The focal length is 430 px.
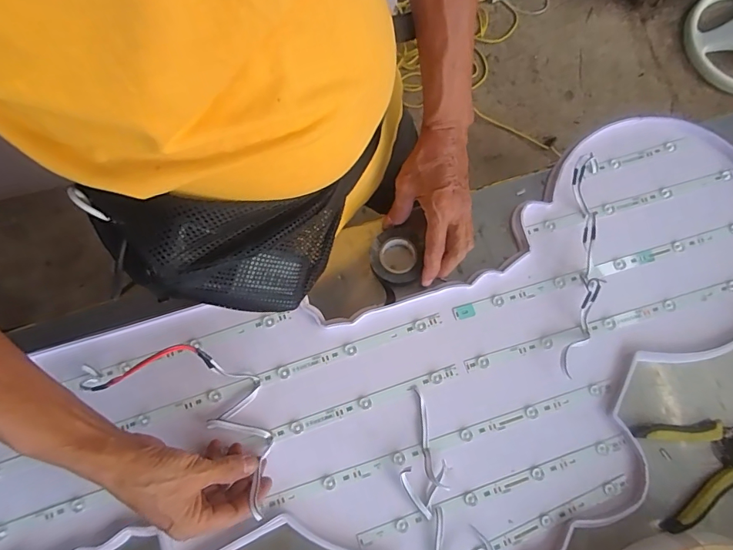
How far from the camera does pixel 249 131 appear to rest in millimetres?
292

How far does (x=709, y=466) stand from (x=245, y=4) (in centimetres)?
59.9

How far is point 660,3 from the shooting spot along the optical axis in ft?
5.053

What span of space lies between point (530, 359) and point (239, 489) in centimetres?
33.9

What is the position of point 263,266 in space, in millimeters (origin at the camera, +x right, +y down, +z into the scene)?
(-87, -6, 382)

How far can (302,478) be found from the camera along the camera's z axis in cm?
45.3

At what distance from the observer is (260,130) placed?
0.295 meters

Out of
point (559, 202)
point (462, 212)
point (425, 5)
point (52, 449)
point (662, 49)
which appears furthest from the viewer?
point (662, 49)

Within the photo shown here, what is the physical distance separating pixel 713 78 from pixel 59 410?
2017 millimetres

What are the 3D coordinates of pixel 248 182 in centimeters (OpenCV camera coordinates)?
(-8.4, -6.5, 32.3)

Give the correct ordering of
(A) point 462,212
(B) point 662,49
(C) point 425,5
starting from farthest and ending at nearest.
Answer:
(B) point 662,49 > (A) point 462,212 > (C) point 425,5

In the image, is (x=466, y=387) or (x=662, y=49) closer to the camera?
(x=466, y=387)

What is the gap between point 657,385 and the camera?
473 mm

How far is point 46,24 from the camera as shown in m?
0.209

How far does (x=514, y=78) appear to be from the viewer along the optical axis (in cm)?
154.8

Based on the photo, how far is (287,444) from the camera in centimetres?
46.1

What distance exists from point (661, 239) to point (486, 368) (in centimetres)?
26.7

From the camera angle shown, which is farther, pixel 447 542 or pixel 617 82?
pixel 617 82

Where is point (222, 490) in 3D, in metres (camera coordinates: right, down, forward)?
(-0.142, 0.216, 0.430)

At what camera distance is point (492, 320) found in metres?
0.490

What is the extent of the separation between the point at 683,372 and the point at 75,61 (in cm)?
61.0

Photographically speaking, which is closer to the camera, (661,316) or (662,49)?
(661,316)

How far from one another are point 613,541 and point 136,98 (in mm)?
566
